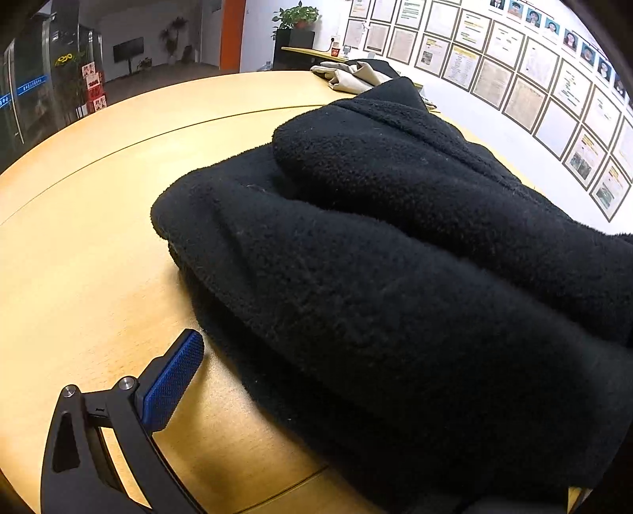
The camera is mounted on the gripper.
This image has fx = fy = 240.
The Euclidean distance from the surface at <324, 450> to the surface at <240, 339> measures seven centimetres.
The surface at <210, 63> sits three hundred ninety centimetres from the camera.
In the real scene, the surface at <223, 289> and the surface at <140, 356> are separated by nine centimetres, point to point.
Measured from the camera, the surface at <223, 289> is nine centimetres away.
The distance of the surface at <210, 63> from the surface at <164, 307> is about six hundred twenty-five centimetres.
